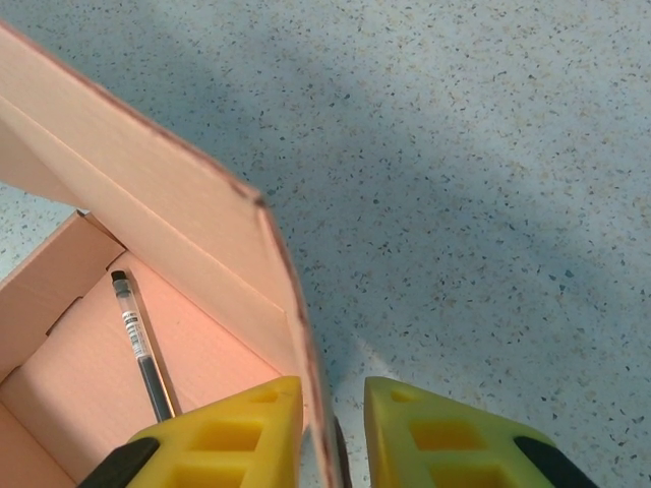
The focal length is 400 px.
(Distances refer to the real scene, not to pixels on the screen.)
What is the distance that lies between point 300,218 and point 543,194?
14.1 cm

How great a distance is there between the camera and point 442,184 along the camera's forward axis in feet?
0.768

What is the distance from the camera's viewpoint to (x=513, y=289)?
0.209 meters

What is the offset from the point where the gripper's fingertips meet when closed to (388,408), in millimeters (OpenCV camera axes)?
(10, -5, -20)

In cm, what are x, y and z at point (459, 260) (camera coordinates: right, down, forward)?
(7.2, 0.7, 21.7)

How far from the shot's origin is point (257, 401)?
77 mm

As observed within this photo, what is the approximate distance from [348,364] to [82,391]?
138 millimetres

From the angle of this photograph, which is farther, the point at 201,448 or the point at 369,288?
the point at 369,288

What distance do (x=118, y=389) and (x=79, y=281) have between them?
63mm

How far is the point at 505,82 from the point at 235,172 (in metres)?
0.184

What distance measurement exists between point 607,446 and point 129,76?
360mm

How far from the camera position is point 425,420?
2.80 inches

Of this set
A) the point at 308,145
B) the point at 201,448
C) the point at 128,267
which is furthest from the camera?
the point at 308,145

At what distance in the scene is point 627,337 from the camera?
19.6 cm

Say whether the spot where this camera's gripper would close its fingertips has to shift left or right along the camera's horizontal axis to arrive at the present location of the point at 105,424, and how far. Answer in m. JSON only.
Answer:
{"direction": "left", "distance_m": 0.112}

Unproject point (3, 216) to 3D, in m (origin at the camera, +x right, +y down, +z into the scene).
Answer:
(-0.204, -0.020, 0.249)

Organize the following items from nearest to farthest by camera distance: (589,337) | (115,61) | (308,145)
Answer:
(589,337), (308,145), (115,61)

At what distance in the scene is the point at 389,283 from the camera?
215mm

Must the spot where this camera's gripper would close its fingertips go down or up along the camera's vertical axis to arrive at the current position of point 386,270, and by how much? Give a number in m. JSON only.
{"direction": "up", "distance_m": 0.022}

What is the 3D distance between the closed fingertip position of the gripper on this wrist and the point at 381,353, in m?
0.114

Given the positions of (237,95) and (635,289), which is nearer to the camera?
(635,289)

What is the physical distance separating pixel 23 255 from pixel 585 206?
1.083ft

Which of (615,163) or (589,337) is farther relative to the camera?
(615,163)

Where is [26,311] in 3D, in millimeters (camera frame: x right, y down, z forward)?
(-151, 32, 198)

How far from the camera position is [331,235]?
0.228 meters

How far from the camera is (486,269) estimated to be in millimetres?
214

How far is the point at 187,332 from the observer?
0.693 ft
